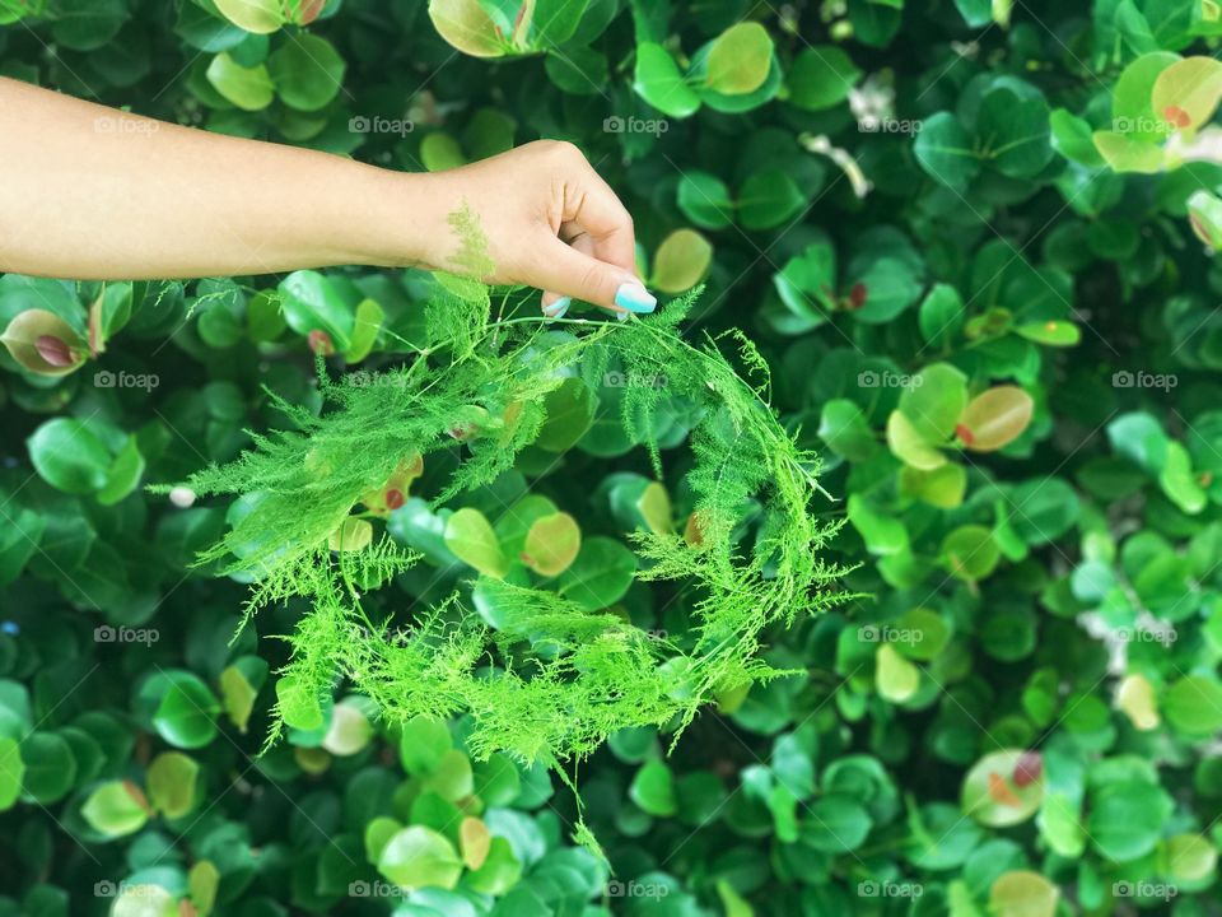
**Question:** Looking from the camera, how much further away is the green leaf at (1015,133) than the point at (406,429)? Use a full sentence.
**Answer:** From the viewpoint, the green leaf at (1015,133) is farther than the point at (406,429) by approximately 22.7 cm.

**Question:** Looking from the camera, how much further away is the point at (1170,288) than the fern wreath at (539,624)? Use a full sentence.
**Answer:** From the viewpoint, the point at (1170,288) is farther than the fern wreath at (539,624) by approximately 26.1 cm.

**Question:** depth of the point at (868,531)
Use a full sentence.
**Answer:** The image puts the point at (868,531) at a depth of 104.6 cm.

